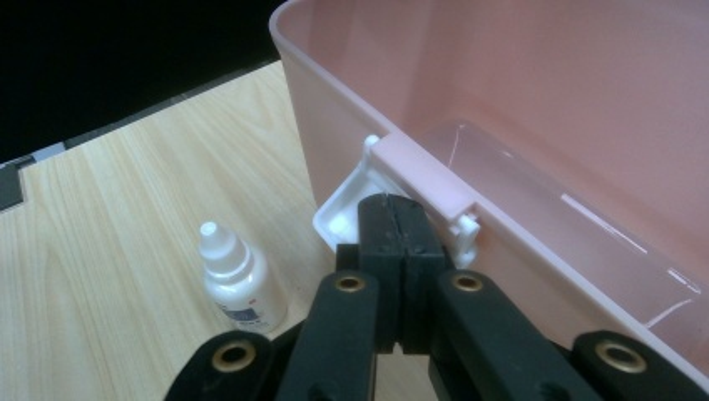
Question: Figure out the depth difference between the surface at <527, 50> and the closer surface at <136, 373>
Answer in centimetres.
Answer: 3.4 cm

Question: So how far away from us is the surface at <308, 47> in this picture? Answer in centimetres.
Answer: 17.5 cm

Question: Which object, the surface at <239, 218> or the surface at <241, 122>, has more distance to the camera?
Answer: the surface at <241, 122>

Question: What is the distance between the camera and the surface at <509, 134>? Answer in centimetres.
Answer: 26.5 cm

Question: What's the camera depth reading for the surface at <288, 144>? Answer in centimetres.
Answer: 28.8 cm

